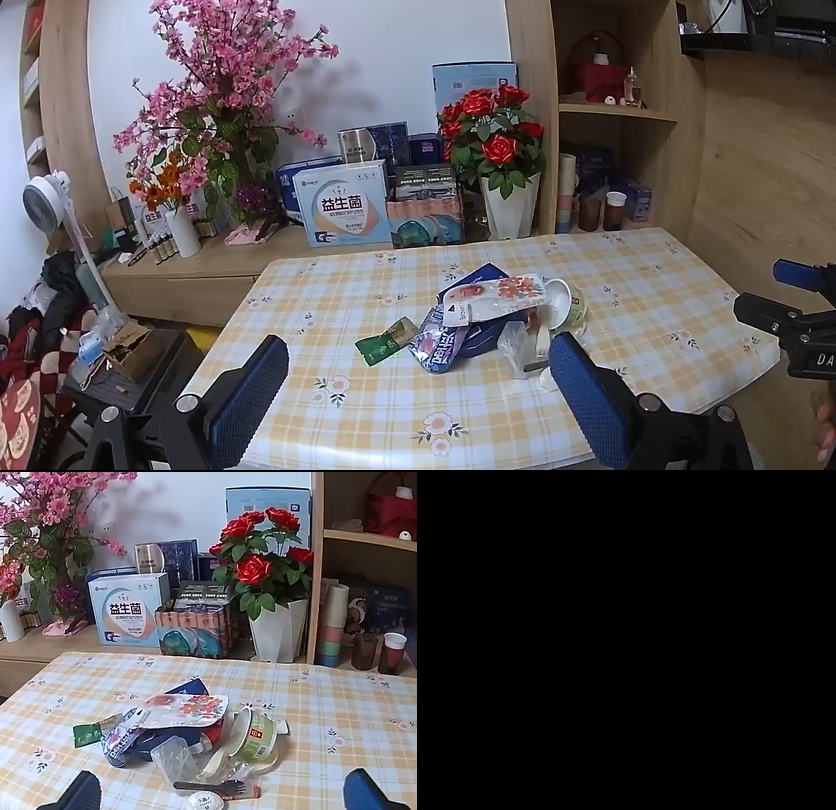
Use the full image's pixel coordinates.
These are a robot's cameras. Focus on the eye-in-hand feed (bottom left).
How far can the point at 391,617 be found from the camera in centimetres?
90.2

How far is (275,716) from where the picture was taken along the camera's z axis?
59.3cm

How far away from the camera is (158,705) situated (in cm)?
50.7

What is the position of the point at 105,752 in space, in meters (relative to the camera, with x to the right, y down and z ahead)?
(-0.186, 0.192, 0.493)

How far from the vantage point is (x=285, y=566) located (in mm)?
743

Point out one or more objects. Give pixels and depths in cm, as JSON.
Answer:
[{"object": "white shell-shaped lid", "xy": [203, 802], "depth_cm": 39.2}, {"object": "blue foil wrapper", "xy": [120, 742], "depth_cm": 49.3}, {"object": "checked table", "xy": [370, 729], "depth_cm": 52.8}, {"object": "green noodle cup", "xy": [260, 737], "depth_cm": 44.4}, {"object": "flowered pack", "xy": [190, 710], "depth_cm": 48.4}, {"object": "green sachet", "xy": [87, 734], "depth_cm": 55.2}]

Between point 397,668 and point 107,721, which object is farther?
point 397,668

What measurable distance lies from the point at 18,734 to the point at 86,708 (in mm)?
182

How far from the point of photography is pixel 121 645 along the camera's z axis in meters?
1.042

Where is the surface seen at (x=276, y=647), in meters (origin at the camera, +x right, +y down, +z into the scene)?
(0.184, 0.016, 0.815)

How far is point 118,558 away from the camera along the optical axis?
1.240 m

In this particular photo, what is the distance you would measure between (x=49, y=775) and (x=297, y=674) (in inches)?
23.99

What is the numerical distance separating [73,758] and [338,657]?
0.719 meters

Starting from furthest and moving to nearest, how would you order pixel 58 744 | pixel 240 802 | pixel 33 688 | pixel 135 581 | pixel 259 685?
pixel 135 581 → pixel 33 688 → pixel 259 685 → pixel 58 744 → pixel 240 802

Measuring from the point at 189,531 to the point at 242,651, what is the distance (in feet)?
1.710

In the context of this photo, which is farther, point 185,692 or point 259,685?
point 259,685

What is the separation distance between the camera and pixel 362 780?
0.088m

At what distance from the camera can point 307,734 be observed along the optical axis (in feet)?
1.754
